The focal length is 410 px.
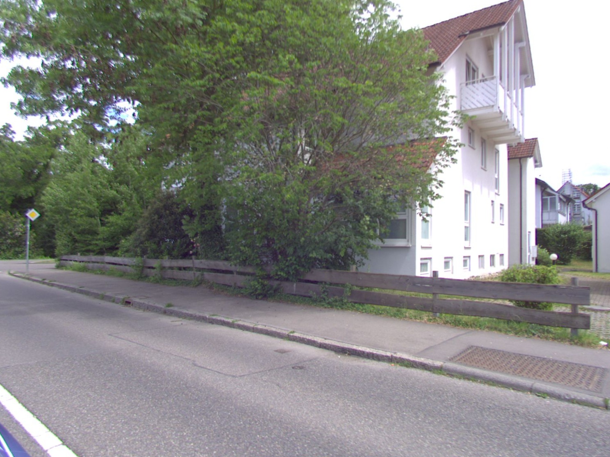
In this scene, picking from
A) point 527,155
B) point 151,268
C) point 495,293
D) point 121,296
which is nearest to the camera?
point 495,293

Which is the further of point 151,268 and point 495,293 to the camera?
point 151,268

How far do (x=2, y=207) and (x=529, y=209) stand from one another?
46.9 metres

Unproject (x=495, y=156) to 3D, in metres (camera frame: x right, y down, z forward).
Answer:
(10.12, -3.71, 21.31)

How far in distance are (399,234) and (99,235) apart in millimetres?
17252

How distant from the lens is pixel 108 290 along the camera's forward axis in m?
12.5

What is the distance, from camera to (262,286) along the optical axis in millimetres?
10506

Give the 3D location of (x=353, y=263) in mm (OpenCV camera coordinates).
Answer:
(1041, 737, 8715)

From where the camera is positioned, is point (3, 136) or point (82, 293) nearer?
point (82, 293)

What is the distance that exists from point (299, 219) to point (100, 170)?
17.9 meters

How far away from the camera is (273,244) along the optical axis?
1041 cm

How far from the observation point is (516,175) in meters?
24.3

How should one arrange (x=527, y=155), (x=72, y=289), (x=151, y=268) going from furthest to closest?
(x=527, y=155) > (x=151, y=268) > (x=72, y=289)

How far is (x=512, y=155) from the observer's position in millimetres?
24073

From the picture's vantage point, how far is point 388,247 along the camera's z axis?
43.0ft

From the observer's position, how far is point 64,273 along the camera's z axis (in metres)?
18.9

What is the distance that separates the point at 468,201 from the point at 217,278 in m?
11.2

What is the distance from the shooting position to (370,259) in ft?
44.2

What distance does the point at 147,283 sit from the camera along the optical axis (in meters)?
14.1

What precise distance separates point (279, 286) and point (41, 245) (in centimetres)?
5186

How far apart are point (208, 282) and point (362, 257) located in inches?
183

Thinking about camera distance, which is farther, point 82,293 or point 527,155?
point 527,155

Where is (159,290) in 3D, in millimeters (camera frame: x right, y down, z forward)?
(-4238, 1752, 12123)
